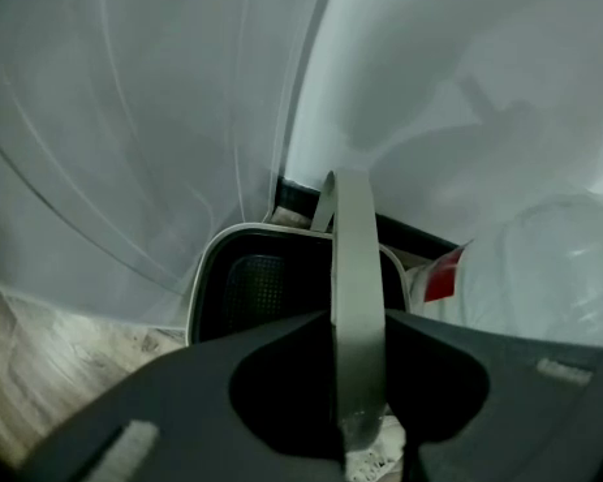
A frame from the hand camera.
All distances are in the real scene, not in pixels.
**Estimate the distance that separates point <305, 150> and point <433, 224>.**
31.3 centimeters.

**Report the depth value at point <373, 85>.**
18.2 centimeters.

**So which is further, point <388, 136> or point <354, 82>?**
Point <388, 136>.

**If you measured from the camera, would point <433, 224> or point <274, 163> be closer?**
Point <274, 163>.

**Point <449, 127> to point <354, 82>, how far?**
14.4 centimeters.

